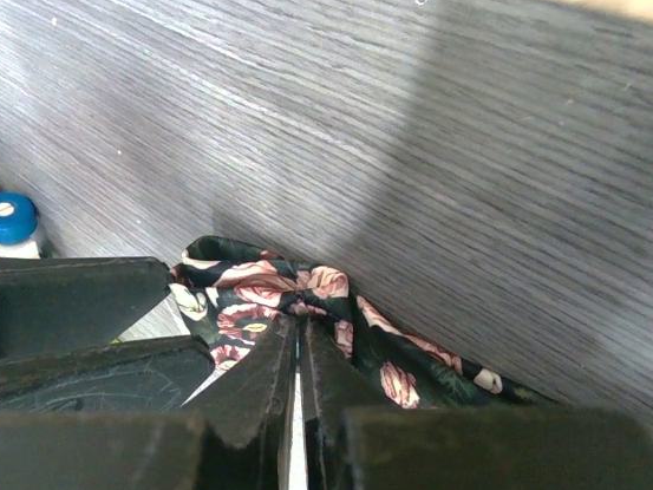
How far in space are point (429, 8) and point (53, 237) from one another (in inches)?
9.81

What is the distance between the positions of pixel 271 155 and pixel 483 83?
0.196ft

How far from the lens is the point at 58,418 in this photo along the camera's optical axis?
0.033 metres

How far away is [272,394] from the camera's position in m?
0.086

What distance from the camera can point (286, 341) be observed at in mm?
117

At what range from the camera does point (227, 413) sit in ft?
0.247

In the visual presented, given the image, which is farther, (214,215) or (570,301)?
(214,215)

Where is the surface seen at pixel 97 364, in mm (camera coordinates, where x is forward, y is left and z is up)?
(121, 56, -29)

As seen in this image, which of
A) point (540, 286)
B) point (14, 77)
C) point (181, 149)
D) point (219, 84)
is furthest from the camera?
point (14, 77)

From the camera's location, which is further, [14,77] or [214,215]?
[14,77]

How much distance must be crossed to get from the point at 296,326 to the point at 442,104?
0.069 m

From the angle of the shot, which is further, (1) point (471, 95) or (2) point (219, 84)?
(2) point (219, 84)

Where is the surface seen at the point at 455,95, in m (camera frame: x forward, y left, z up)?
(0.095, -0.023, 0.027)

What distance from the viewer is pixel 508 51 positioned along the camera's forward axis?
0.281 feet

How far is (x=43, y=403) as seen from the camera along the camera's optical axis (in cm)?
11.5

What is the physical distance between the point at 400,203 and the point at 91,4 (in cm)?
11.0

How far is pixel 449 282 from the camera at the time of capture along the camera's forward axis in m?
0.118

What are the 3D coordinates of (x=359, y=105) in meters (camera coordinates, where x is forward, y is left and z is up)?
(0.109, -0.007, 0.029)

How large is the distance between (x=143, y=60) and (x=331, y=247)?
0.251 feet

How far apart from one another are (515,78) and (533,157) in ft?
0.046

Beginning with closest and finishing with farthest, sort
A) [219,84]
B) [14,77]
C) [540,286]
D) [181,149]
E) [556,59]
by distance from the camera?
[556,59] → [540,286] → [219,84] → [181,149] → [14,77]

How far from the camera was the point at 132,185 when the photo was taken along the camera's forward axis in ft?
0.616

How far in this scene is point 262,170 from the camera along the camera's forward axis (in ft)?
0.455
